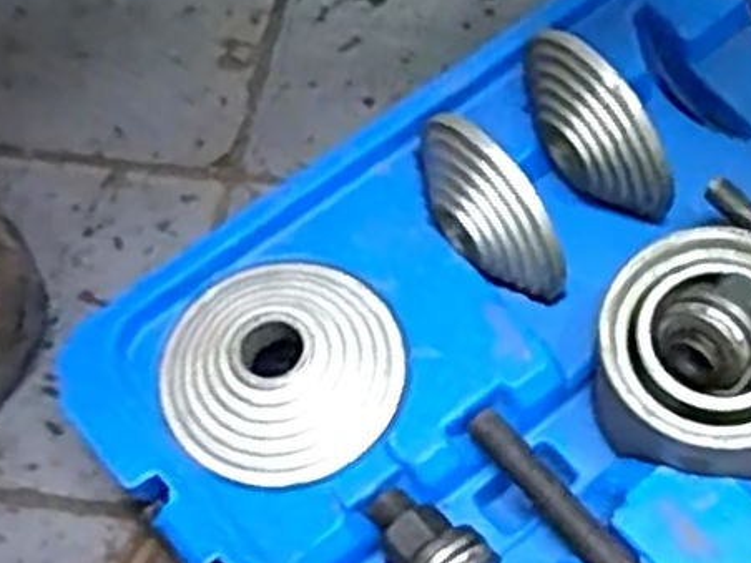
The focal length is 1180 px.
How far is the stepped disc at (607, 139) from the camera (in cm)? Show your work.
Endpoints: (555, 30), (638, 220)
Real size ≈ 7.9 cm
Size in the image = √((638 - 555)² + (220 - 30)²) = 207 px
Depth = focal length × real size / size in the image = 1180 × 7.9 / 207 = 45.0 cm
